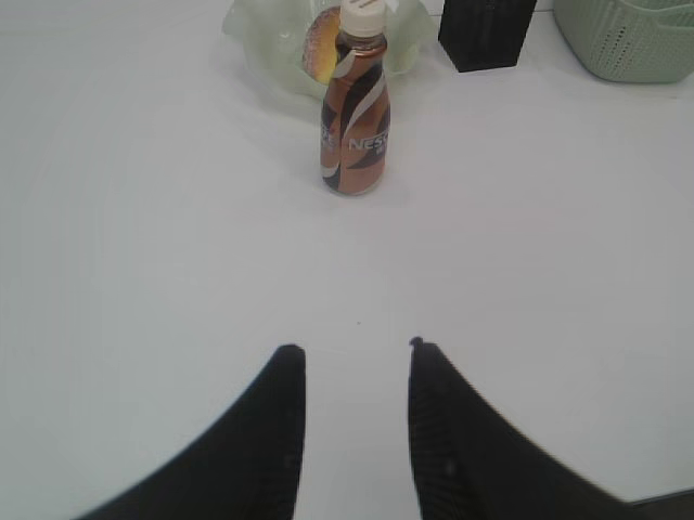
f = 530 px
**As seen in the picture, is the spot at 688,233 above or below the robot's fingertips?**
above

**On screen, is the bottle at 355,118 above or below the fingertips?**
above

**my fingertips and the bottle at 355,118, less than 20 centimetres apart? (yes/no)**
no

